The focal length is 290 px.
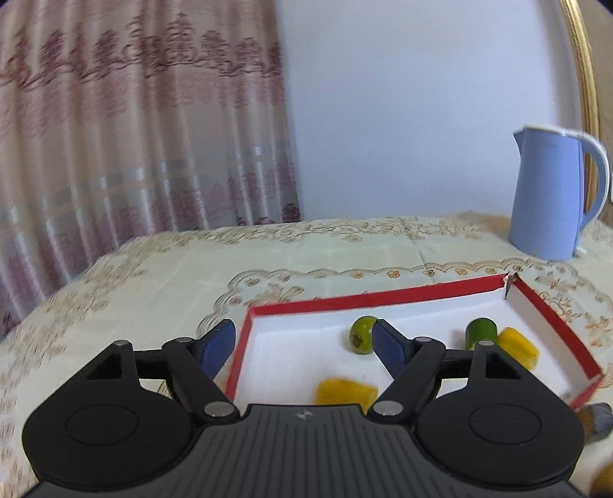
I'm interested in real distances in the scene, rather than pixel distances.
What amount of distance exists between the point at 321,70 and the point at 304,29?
0.762ft

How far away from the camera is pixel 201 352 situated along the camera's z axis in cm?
9.9

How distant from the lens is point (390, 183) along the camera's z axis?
118.2 centimetres

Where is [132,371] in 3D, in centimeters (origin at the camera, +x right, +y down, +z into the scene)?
(-5.2, 3.7, 6.9)

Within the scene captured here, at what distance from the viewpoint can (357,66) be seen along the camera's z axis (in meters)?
1.027

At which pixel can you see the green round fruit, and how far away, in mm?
(363, 340), 246 mm

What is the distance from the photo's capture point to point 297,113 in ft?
3.982

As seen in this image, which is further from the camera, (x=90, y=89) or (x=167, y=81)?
(x=167, y=81)

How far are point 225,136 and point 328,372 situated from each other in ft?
3.302

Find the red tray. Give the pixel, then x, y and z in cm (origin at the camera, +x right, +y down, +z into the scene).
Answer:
[384, 298], at (8.2, 5.1, 29.3)

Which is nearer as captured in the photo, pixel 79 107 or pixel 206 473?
pixel 206 473

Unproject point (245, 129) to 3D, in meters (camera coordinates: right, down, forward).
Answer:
(-0.256, -0.502, 1.119)

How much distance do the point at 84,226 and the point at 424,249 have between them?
0.828m

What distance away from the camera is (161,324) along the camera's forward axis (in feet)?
1.072

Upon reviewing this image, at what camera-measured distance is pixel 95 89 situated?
23.59 inches

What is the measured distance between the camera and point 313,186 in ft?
4.362

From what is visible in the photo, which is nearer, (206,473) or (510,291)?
(206,473)

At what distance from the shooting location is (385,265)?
0.424 metres

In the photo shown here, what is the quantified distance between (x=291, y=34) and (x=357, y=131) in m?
0.570
